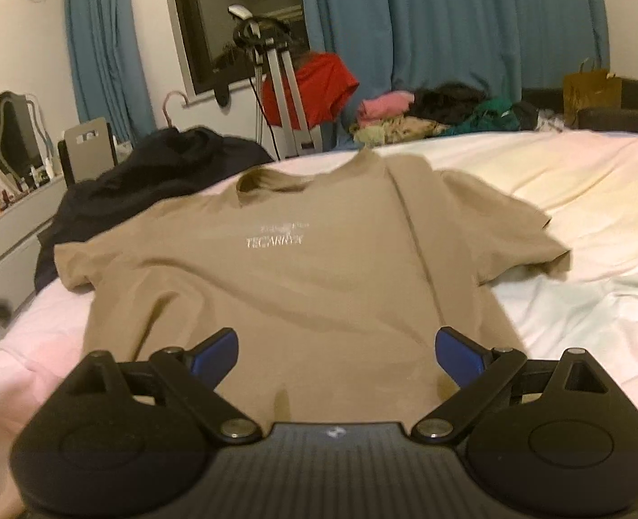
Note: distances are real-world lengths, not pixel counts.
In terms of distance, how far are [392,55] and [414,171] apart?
1224 mm

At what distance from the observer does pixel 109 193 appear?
501 mm

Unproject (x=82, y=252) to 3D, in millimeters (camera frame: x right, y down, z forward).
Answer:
(-347, -8, 402)

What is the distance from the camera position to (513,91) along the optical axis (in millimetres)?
1278

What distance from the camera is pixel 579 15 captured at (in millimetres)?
990

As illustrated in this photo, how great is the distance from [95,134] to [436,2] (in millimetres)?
1645

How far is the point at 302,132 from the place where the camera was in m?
1.21

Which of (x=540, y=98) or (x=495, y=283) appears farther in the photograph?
(x=540, y=98)

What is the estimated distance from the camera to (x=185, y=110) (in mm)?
1669

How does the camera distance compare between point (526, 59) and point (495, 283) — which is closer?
point (495, 283)

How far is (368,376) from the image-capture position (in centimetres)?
20.0

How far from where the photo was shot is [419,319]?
0.753 ft

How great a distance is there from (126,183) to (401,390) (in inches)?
21.31

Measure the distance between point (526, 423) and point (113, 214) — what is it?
1.971ft

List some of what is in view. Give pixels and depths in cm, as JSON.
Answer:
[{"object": "bed", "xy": [603, 252], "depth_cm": 25.1}, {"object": "tan T-shirt", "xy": [314, 288], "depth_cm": 27.5}, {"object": "red garment", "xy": [314, 89], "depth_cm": 110.9}, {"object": "dark garment", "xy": [161, 170], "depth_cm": 51.6}]

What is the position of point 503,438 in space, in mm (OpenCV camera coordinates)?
(33, 33, 48)

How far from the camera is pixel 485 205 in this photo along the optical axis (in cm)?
32.8

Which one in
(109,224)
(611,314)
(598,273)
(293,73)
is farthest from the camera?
(293,73)
